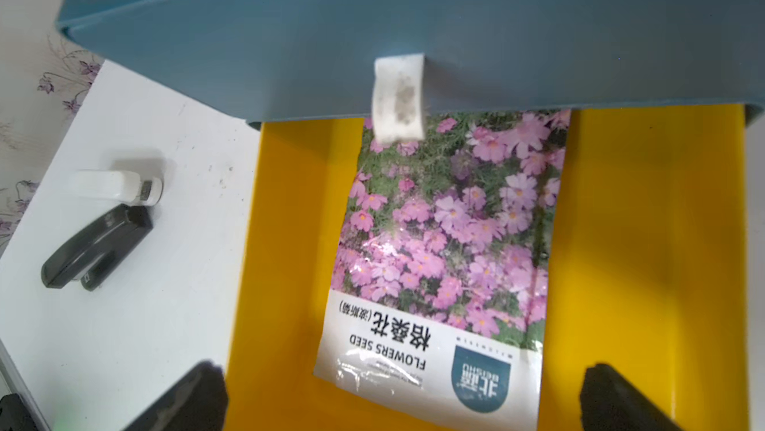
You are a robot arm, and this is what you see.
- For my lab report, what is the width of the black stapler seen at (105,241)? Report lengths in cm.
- About 4.7 centimeters across.
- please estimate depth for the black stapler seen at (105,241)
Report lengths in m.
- About 0.374 meters from the camera.
